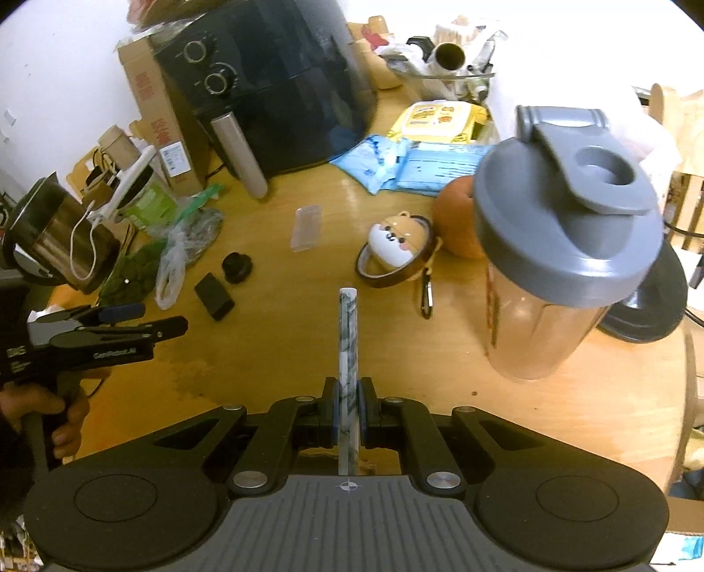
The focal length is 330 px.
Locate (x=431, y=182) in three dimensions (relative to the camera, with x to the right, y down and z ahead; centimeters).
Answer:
(8.9, -13.4, 33.0)

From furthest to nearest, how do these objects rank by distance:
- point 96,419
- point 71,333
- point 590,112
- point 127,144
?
point 127,144 > point 96,419 > point 71,333 > point 590,112

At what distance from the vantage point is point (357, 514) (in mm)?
48

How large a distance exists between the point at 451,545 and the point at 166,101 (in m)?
0.57

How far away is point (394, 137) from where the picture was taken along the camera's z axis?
0.40 meters

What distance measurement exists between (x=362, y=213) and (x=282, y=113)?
0.577 ft

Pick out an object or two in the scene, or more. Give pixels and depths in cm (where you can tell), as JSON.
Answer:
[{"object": "black box", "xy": [214, 295], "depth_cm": 37.5}, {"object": "grey-white marbled stick", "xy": [347, 333], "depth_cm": 12.2}, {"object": "kettle", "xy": [56, 238]}, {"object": "grey-lidded shaker bottle", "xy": [559, 246], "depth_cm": 9.4}, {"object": "dog-shaped case", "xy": [397, 250], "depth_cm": 28.4}]

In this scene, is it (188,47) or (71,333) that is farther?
(188,47)

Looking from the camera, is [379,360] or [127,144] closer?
[379,360]

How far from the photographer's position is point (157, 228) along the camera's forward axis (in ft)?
1.59

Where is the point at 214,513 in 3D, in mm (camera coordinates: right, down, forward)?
(-23, 35, 45)

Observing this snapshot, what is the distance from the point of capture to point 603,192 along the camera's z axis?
0.07 meters

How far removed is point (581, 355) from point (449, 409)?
4.84 inches

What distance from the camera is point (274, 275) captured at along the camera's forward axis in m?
0.38

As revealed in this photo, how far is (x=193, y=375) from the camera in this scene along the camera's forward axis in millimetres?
346

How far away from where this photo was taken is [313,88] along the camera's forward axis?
0.35 m

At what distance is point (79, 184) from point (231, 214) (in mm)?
1167

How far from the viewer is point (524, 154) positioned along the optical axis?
0.11m
